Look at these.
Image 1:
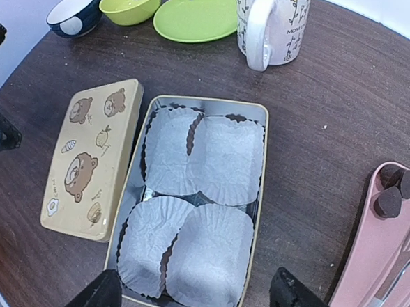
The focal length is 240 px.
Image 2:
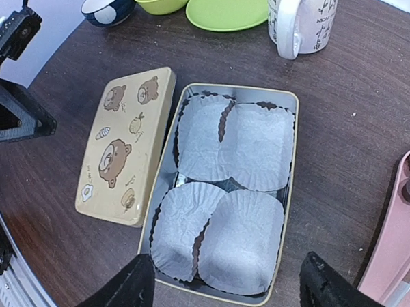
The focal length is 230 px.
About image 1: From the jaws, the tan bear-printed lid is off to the left as seen in the photo.
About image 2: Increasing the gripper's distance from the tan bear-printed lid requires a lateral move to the right.
